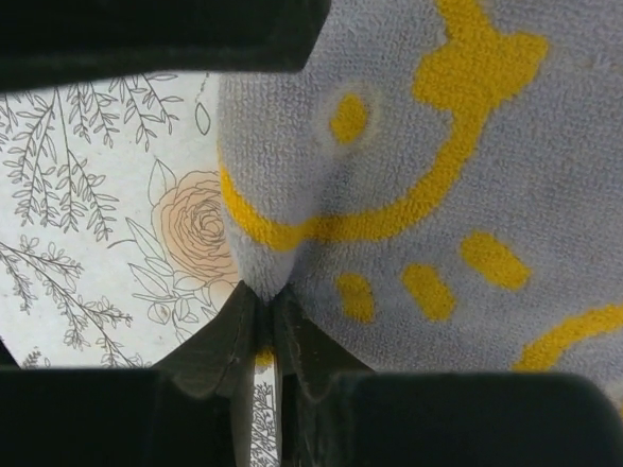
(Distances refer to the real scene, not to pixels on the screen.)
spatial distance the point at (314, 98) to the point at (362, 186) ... 2.8 cm.
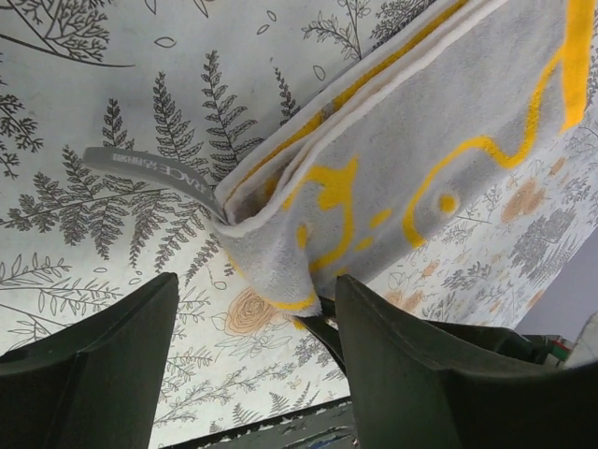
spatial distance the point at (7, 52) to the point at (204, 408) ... 22.4 cm.
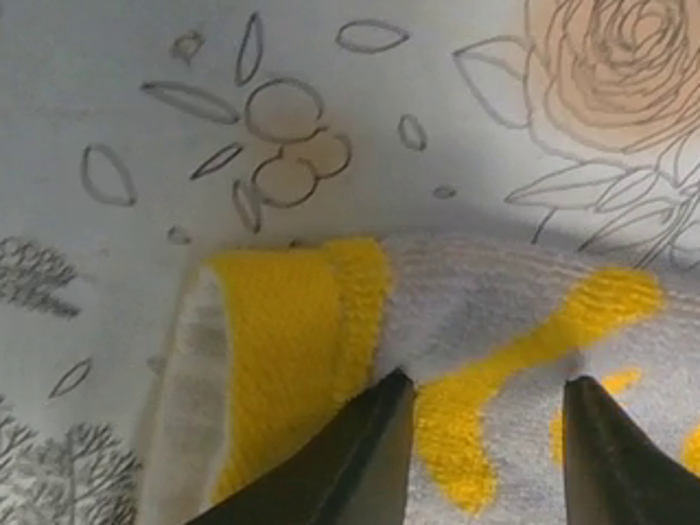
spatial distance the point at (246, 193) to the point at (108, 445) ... 4.6 cm.
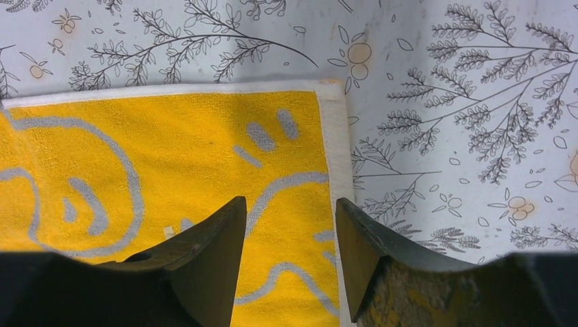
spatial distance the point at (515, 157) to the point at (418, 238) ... 7.8 cm.
